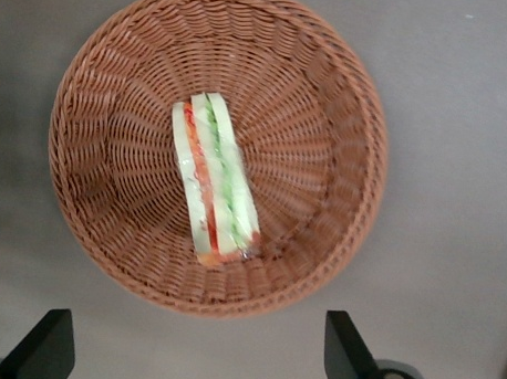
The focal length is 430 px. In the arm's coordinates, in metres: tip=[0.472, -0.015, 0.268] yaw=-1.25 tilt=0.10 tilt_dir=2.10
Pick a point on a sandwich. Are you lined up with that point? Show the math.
Sandwich: at (215, 179)
Going straight down, the gripper lands at: (238, 208)
Offset right in the image ~ -0.019 m
Offset up in the image ~ 0.019 m
Image right, in the arm's axes = (cos(yaw), sin(yaw)) = (cos(-1.25), sin(-1.25)) = (0.315, -0.949)
Image up, in the arm's axes = (-sin(yaw), cos(yaw)) = (0.949, 0.315)
Move = offset right * image right + offset up * image up = -0.019 * (0.315, -0.949) + 0.019 * (0.949, 0.315) = (0.012, 0.024) m
Target = tip + move = (0.472, -0.015) + (0.012, 0.024) = (0.484, 0.009) m
Distance to move = sqrt(0.012**2 + 0.024**2) = 0.027 m
Lined up (within 0.02 m)? 0.027 >= 0.02, so no
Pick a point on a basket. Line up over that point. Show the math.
Basket: at (320, 74)
Going straight down, the gripper lands at: (238, 208)
Offset right in the image ~ 0.066 m
Offset up in the image ~ 0.100 m
Image right, in the arm's axes = (cos(yaw), sin(yaw)) = (cos(-1.25), sin(-1.25)) = (0.315, -0.949)
Image up, in the arm's axes = (-sin(yaw), cos(yaw)) = (0.949, 0.315)
Move = offset right * image right + offset up * image up = 0.066 * (0.315, -0.949) + 0.100 * (0.949, 0.315) = (0.116, -0.031) m
Target = tip + move = (0.472, -0.015) + (0.116, -0.031) = (0.588, -0.046) m
Distance to move = sqrt(0.116**2 + (-0.031)**2) = 0.120 m
Lined up before the move (within 0.02 m)? 0.120 >= 0.02, so no
